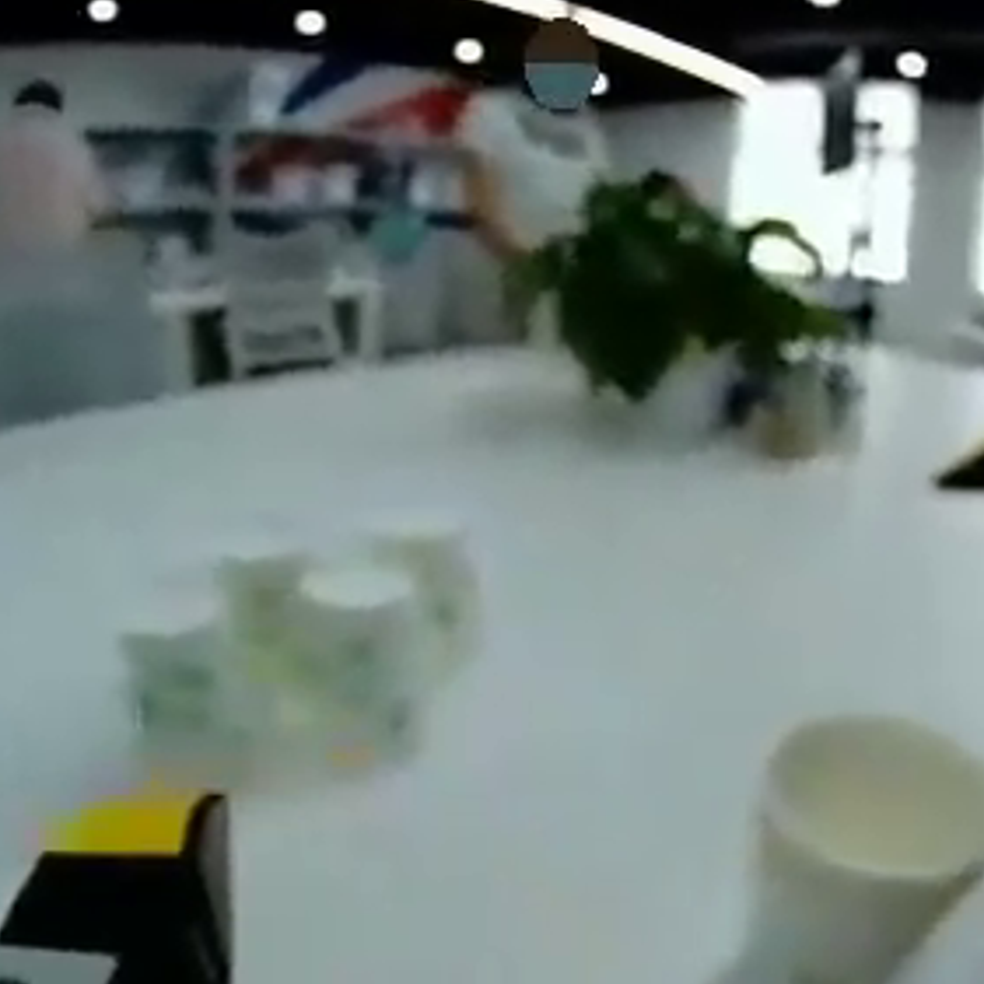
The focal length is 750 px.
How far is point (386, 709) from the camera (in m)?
0.308
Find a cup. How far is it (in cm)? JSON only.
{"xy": [884, 824], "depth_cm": 18.9}
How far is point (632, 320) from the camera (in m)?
0.815
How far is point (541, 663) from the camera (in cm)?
41.4
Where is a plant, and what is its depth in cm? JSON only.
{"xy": [649, 281], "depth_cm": 76.9}
